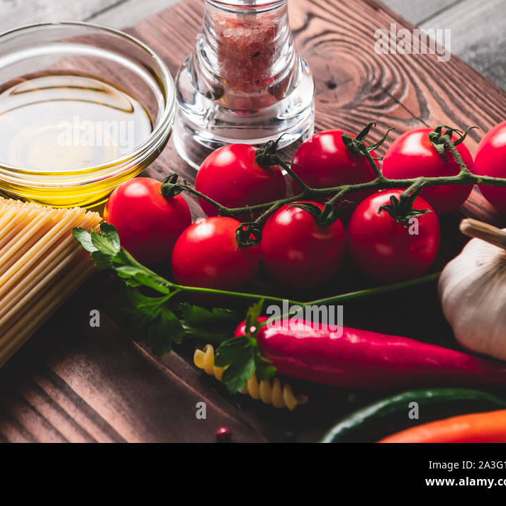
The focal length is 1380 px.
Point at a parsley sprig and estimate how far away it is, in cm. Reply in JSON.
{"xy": [195, 321], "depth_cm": 44.8}
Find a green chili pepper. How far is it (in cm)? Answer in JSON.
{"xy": [405, 410], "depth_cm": 42.5}
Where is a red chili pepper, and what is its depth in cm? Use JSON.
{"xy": [377, 359], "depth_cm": 43.4}
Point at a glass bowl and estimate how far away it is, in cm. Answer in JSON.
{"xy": [61, 62], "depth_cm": 54.2}
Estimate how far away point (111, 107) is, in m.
0.523
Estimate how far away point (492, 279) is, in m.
0.432
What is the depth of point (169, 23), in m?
0.568
